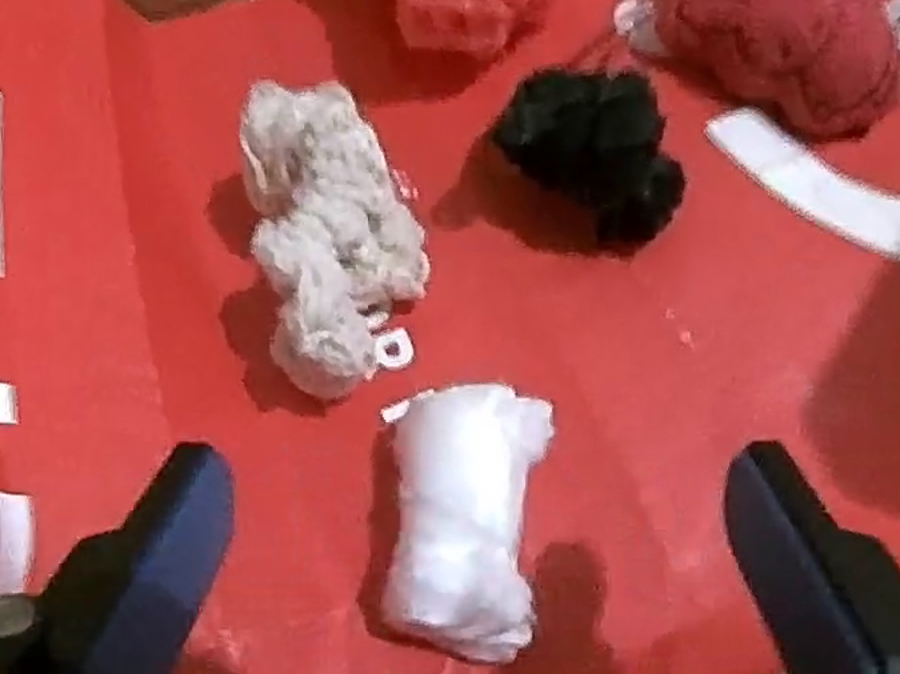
physical length of the black scrunchie near (582, 137) - 4.6 centimetres.
the black scrunchie near (582, 137) breadth - 3.1 centimetres.
the white fluffy scrunchie near (338, 245) tip-to-tip length - 6.2 centimetres.
the red knit ball near (804, 47) z distance from camera - 20.0 centimetres.
